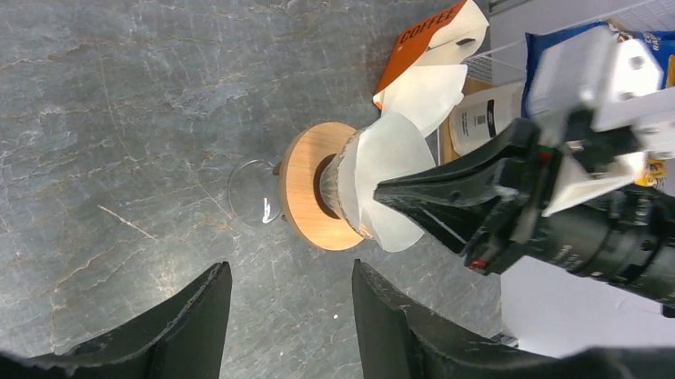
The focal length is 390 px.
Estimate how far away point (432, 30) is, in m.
0.544
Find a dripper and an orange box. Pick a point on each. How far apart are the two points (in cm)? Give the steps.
Dripper: pixel (304, 195), depth: about 34.6 cm
Orange box: pixel (431, 36), depth: about 53.5 cm
Difference across the image: about 29.1 cm
Depth difference = 53.5 - 34.6 = 18.9 cm
Straight-line distance = sqrt(difference across the image^2 + depth difference^2) = sqrt(29.1^2 + 18.9^2) = 34.7 cm
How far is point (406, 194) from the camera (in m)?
0.281
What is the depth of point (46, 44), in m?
0.355
